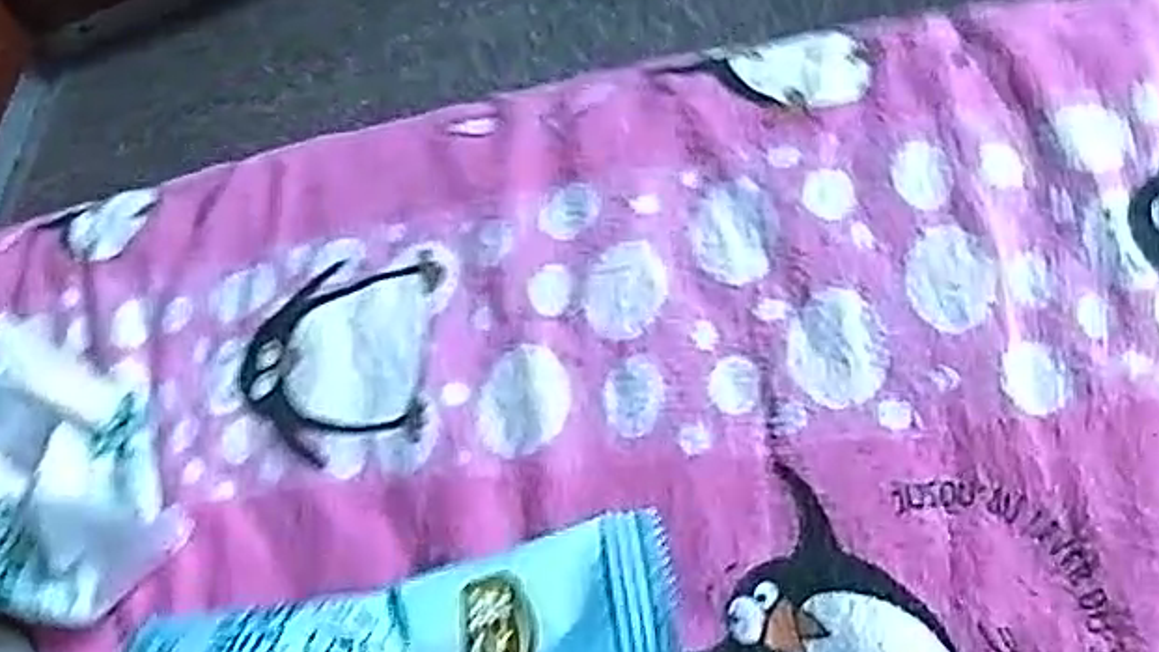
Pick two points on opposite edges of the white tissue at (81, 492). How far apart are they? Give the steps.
True size ≈ 5.6 cm
Endpoints: (81, 359), (81, 624)
Size in the image = 624 - 359 = 265 px
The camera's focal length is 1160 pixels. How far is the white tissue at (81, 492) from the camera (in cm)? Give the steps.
Distance = focal length * true size / size in the image = 1160 * 5.6 / 265 = 24.5 cm
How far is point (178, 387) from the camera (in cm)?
26.5
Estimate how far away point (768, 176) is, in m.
0.219
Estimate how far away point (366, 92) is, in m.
1.104
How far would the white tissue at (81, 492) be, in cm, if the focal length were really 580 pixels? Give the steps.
Distance = focal length * true size / size in the image = 580 * 5.6 / 265 = 12.3 cm
